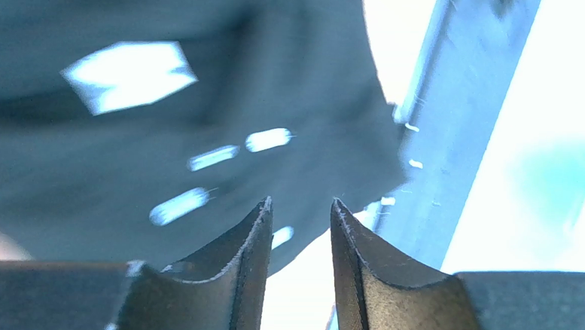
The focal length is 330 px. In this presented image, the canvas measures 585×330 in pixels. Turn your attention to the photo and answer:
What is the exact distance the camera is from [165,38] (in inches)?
7.15

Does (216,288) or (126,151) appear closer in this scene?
(216,288)

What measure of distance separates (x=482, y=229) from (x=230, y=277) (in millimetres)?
397

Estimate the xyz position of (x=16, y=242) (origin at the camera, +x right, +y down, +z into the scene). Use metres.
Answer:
(-0.149, 0.042, 0.180)

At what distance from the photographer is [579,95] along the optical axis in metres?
0.39

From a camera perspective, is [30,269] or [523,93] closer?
[30,269]

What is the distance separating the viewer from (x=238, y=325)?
0.07 metres

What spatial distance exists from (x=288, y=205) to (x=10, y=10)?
18.1cm

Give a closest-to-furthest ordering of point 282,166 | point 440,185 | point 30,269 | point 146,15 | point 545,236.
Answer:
point 30,269, point 146,15, point 282,166, point 440,185, point 545,236

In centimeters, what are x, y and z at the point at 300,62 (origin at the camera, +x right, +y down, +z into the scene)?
(0.5, -6.7, 21.2)

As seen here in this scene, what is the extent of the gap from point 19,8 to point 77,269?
17.3 centimetres

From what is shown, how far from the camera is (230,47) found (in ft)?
0.64

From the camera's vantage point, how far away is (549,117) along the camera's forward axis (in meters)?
0.37

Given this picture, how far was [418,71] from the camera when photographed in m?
0.28

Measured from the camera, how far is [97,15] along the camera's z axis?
16.5 centimetres

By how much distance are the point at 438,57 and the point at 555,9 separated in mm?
159

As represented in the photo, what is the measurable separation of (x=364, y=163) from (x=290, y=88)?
92 millimetres

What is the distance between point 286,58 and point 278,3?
32 mm

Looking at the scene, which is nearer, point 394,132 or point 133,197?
point 133,197

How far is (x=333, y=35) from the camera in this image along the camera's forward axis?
218mm

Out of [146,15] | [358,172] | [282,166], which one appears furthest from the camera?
[358,172]

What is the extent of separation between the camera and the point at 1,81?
0.15 meters

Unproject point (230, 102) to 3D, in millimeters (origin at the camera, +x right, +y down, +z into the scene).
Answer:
(-38, -38, 199)
